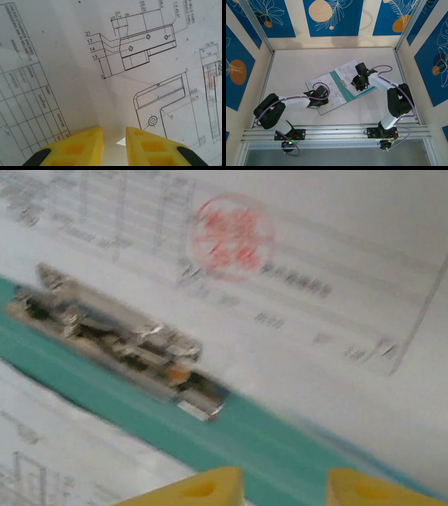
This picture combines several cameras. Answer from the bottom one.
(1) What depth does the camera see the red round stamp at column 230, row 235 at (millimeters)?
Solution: ~128 millimeters
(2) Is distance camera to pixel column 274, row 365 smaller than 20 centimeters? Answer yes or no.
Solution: yes
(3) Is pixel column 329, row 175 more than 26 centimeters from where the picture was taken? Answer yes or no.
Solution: no
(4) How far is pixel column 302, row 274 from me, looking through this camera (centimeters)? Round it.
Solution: ~12 centimeters
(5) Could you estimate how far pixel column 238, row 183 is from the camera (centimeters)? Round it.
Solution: ~12 centimeters
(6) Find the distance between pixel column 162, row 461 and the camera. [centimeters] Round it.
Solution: ~20 centimeters
